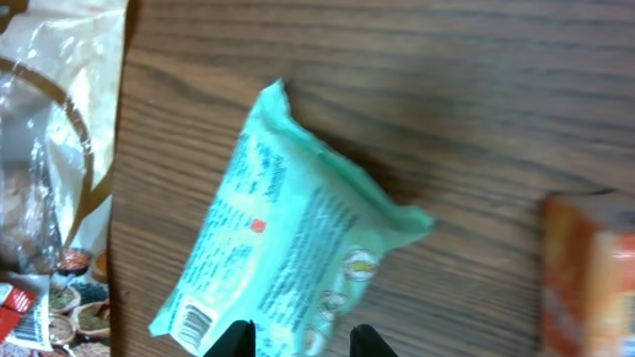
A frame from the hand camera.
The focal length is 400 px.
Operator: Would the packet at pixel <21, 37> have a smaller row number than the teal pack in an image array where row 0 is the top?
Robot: Yes
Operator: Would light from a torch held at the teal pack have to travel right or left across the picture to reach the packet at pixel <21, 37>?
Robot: Left
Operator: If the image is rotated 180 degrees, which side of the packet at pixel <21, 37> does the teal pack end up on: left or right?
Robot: Left
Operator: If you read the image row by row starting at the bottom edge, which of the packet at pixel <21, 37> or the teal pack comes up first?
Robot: The teal pack
